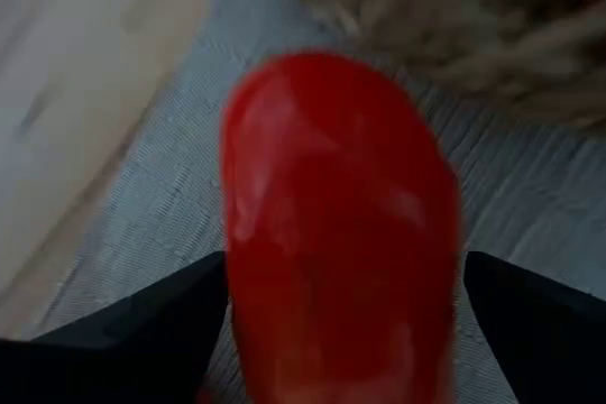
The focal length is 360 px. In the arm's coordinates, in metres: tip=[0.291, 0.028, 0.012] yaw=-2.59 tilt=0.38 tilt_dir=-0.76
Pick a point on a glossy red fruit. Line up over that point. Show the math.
Glossy red fruit: at (340, 168)
Where the gripper would land: (353, 269)
Error right in the picture ≈ -0.003 m
Error up in the picture ≈ 0.028 m
Picture right, in the arm's axes = (cos(yaw), sin(yaw)) = (cos(-2.59), sin(-2.59)) = (-0.852, -0.524)
Picture up, in the arm's axes = (-sin(yaw), cos(yaw)) = (0.524, -0.852)
Move = error right × picture right + error up × picture up = -0.003 × (-0.852, -0.524) + 0.028 × (0.524, -0.852) = (0.017, -0.022) m
Goal = tip + move = (0.291, 0.028) + (0.017, -0.022) = (0.308, 0.006) m
Length of the move = √(0.017² + (-0.022)²) = 0.028 m
Lined up already (within 0.02 m)? 0.028 ≥ 0.02, so no
